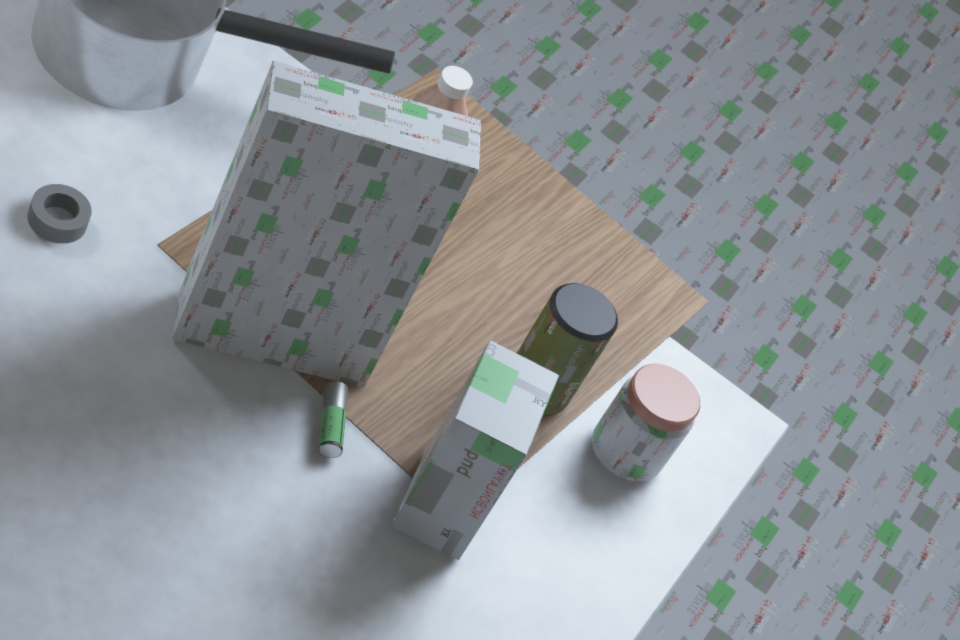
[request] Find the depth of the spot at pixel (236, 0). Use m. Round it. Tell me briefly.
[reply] Estimated at 3.5m.
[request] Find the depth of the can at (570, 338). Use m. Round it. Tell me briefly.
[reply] Estimated at 1.9m.
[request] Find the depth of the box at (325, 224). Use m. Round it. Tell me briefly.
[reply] Estimated at 1.8m.
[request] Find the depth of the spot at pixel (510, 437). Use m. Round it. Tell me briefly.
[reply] Estimated at 1.8m.
